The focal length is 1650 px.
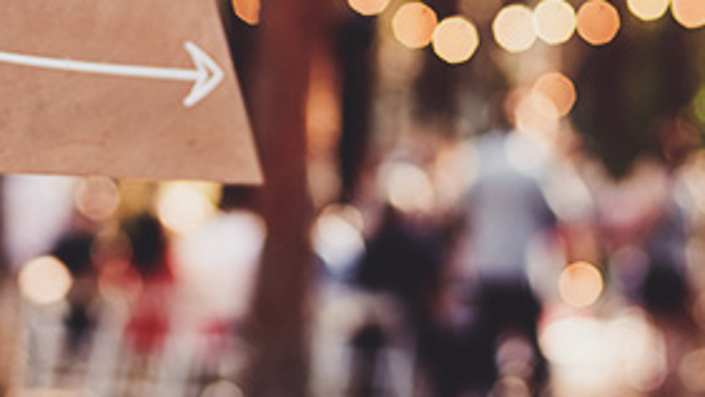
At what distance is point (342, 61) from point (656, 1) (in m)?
7.66

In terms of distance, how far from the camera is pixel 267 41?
6.55 m

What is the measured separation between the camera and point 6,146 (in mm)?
2385

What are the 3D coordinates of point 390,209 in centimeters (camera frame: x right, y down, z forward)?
(23, 7, 1051)

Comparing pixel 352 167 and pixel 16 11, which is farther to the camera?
pixel 352 167

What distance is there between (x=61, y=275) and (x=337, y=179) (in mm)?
2180

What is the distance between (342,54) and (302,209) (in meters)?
5.69

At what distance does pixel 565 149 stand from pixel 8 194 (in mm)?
4241

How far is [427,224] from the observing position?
426 inches

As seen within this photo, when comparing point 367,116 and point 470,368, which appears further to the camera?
point 367,116

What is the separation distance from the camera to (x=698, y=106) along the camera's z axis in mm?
22552

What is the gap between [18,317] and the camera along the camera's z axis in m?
12.3

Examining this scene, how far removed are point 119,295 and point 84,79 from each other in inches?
371

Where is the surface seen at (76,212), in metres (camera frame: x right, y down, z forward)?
(-2.11, 0.11, 12.53)

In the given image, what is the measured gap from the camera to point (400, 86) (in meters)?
34.6

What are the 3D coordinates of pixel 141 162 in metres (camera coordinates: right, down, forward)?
(-0.32, -0.06, 2.54)

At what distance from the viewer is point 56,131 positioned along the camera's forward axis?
8.02ft

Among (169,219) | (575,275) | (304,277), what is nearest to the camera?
(304,277)

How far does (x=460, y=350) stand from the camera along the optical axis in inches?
411

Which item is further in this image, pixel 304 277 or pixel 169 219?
pixel 169 219

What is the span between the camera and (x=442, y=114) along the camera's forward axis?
19369mm

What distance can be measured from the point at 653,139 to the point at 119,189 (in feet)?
27.1

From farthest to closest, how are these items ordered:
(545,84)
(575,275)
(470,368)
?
(545,84) > (575,275) > (470,368)
